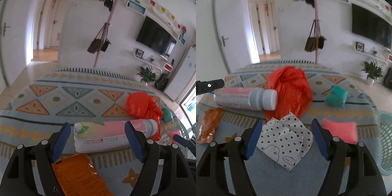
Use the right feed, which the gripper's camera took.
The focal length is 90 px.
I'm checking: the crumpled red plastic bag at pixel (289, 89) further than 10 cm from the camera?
Yes
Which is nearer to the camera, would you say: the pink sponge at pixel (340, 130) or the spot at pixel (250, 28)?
The pink sponge at pixel (340, 130)
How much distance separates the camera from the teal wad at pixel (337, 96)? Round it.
17 cm
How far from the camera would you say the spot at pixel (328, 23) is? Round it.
109 cm
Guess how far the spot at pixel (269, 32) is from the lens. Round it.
250 cm
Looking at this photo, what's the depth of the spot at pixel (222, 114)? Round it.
18 cm
